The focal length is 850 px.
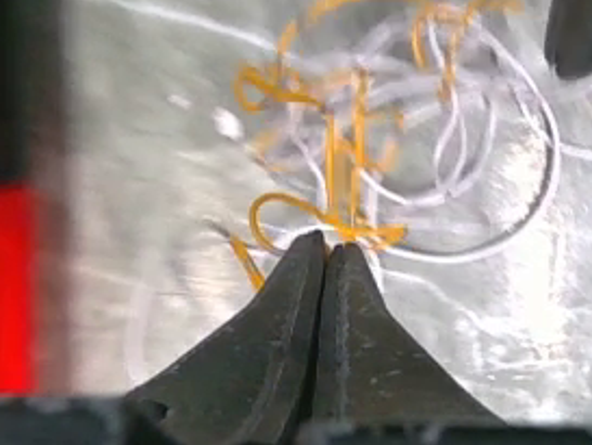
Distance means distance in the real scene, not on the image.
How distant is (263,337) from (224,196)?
0.502 feet

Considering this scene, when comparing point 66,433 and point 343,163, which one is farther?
point 343,163

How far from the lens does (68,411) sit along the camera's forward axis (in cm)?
3.6

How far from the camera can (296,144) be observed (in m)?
0.25

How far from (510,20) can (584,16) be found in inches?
4.38

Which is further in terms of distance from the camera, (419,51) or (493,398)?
(493,398)

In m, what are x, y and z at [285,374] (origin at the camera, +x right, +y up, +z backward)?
(-0.001, -0.016, -0.089)

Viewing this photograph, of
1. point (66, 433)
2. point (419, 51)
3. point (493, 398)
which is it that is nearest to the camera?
point (66, 433)

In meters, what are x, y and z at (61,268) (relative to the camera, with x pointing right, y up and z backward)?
(-0.068, -0.013, -0.257)

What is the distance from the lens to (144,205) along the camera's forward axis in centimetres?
25.2

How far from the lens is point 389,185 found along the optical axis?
248mm

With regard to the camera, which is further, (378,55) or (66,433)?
(378,55)

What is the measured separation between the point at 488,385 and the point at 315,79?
0.350 ft

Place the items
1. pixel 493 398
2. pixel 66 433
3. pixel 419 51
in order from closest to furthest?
pixel 66 433, pixel 419 51, pixel 493 398

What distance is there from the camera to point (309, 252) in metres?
0.14

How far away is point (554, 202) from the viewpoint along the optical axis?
0.811ft

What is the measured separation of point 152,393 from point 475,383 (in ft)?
0.63

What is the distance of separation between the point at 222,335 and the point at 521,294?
0.17 m

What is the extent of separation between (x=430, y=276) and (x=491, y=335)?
0.03 m

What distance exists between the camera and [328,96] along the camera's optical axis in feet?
0.80

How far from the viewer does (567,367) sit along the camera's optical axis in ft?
0.84

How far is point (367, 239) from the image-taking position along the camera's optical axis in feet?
0.83

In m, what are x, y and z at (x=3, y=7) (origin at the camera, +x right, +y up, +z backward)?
(-0.072, 0.053, -0.212)
